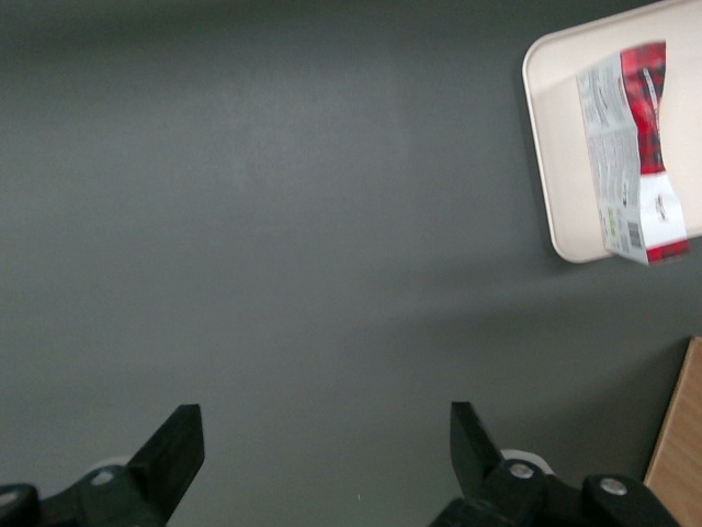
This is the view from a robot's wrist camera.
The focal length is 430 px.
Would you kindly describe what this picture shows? Two black gripper fingers reach in from the bottom over a plain grey surface, with a red plaid and white package lying on a cream tray at the upper right and a brown wood-grain object at the lower right edge.
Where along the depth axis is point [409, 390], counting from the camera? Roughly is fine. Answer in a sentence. Point [409, 390] sits about 59 centimeters away.
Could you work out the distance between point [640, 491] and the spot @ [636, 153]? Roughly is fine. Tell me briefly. Approximately 42 centimeters.
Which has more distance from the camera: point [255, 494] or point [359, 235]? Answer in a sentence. Point [255, 494] is further away.
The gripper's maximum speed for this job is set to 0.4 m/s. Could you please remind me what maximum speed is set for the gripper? 0.4 m/s
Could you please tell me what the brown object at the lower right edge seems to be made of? Wood, or something wood-look
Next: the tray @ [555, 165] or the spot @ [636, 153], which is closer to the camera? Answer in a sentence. Pretty sure it's the spot @ [636, 153].
